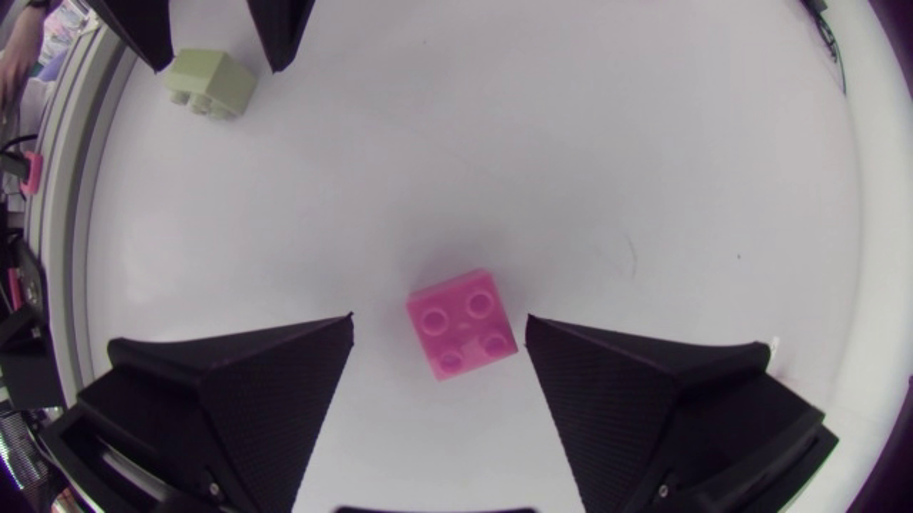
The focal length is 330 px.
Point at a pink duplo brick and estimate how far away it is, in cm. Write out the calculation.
Position in the image: (462, 327)
Edge pixels: (420, 339), (504, 308)
Size in the image = sqrt((504 - 420)^2 + (339 - 308)^2) = 90 px
True size ≈ 3.1 cm
Distance from the camera = focal length * true size / size in the image = 330 * 3.1 / 90 = 11.4 cm
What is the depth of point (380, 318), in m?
0.126
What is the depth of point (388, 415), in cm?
12.7
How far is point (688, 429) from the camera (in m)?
0.035
